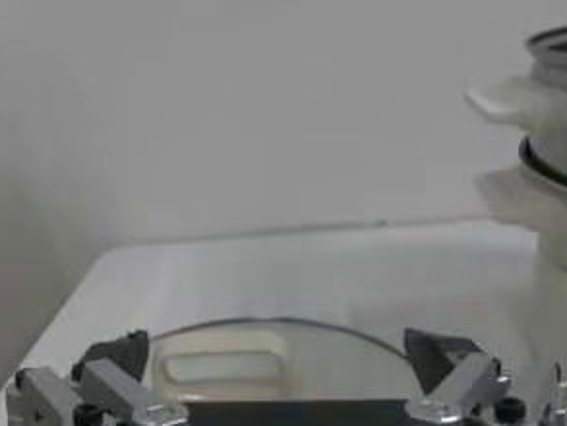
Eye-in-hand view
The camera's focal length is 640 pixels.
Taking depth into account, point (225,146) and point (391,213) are 20.2 cm apart.
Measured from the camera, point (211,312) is 56.5 cm away.
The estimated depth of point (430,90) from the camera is 68.0 cm.
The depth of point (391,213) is 72.8 cm.
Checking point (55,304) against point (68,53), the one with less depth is point (68,53).
